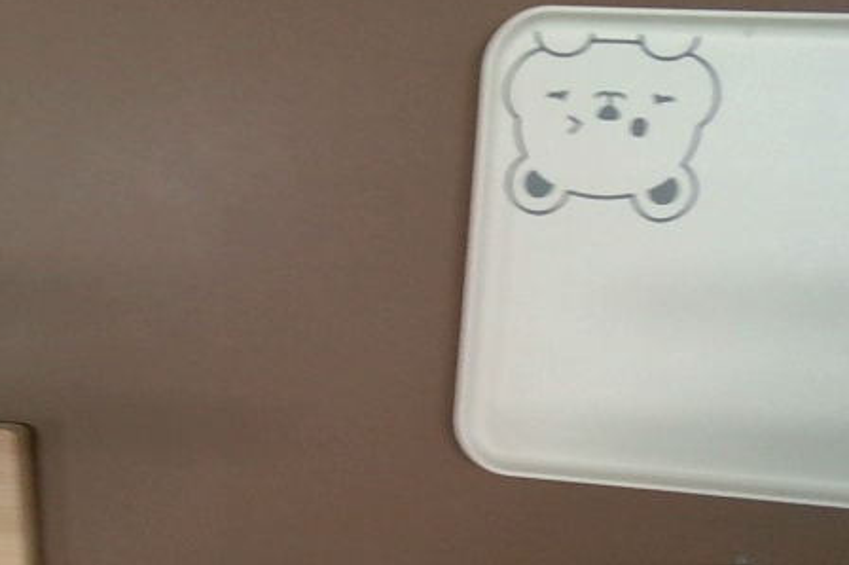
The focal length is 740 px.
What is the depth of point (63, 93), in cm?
45.4
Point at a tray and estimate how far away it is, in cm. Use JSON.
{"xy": [719, 266], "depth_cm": 41.5}
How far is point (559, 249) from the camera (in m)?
0.43
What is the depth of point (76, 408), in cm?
48.7
